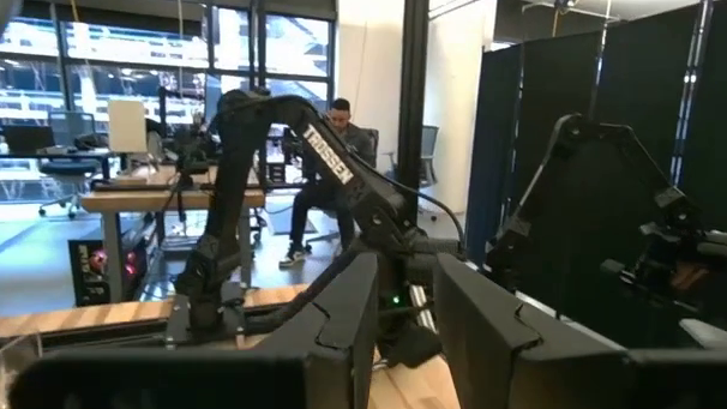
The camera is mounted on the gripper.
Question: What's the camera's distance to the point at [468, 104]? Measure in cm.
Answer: 385.9 cm.

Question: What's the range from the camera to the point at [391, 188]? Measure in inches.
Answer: 21.7 in.

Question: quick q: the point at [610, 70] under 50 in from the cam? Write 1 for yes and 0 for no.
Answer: 0

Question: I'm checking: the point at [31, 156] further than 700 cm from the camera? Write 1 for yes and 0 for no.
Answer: 0

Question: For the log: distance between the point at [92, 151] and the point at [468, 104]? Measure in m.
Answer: 3.437 m.

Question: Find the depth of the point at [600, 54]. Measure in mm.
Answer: 2041 mm.

